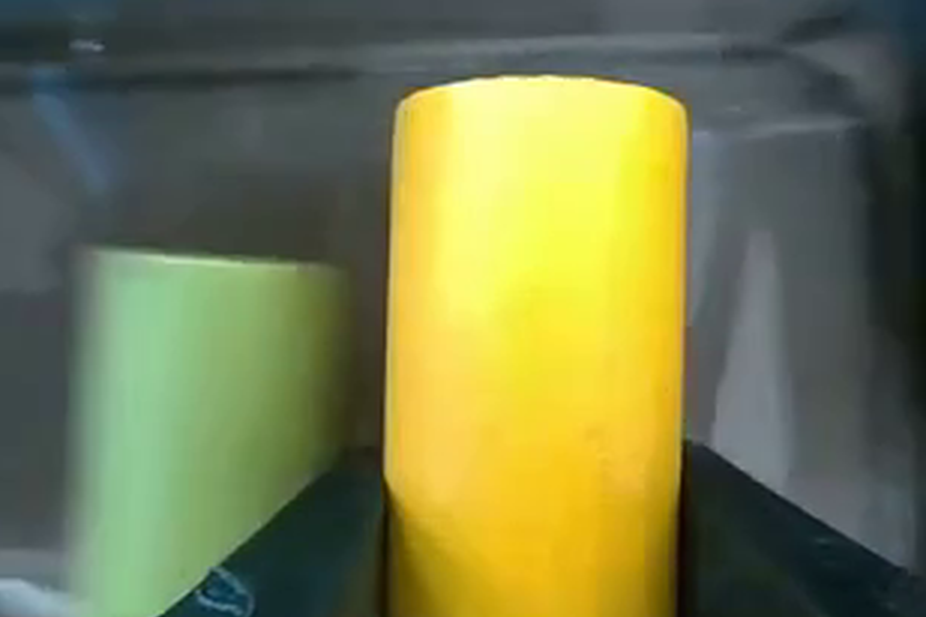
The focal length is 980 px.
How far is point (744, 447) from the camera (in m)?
0.151
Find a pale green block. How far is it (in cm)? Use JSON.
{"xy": [190, 447], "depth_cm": 11.1}
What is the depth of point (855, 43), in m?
0.145
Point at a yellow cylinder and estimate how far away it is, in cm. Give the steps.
Position in the image: (537, 408)
Opposite edges: (384, 411), (680, 420)
Span in the image = sqrt((680 - 384)^2 + (420 - 411)^2) = 296 px
Real span: about 2.8 cm
Depth = focal length * real span / span in the image = 980 * 2.8 / 296 = 9.3 cm
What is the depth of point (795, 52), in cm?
14.4
